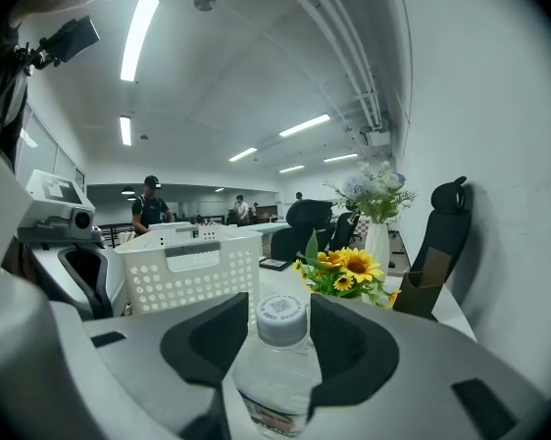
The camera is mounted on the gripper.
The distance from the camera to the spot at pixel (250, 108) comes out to 3.14m.
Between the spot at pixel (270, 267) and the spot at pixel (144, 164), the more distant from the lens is the spot at pixel (144, 164).
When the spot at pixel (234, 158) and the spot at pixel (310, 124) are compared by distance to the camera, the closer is the spot at pixel (310, 124).
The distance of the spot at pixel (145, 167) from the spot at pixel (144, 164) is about 0.10m.
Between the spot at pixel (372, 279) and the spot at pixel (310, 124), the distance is 3.34m.
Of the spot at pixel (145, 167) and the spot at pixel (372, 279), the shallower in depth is the spot at pixel (372, 279).
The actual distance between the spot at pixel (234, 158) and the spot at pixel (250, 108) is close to 1.68m.
